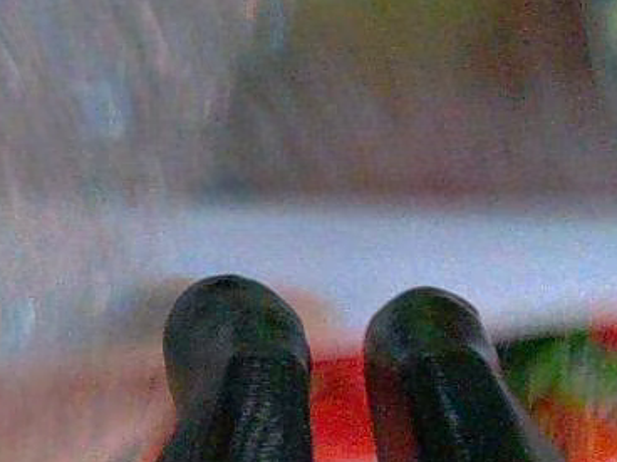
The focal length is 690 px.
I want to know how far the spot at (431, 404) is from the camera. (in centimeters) around 7.1 centimeters
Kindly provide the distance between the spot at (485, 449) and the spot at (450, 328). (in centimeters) around 2.2 centimeters
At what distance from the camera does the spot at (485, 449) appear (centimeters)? around 6.5 centimeters
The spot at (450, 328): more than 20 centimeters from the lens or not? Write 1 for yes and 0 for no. 0
